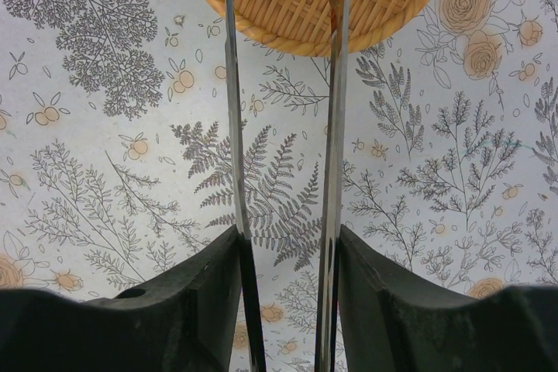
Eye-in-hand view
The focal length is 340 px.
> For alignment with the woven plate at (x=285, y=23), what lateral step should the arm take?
0.2 cm left
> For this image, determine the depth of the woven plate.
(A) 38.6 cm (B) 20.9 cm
(B) 20.9 cm
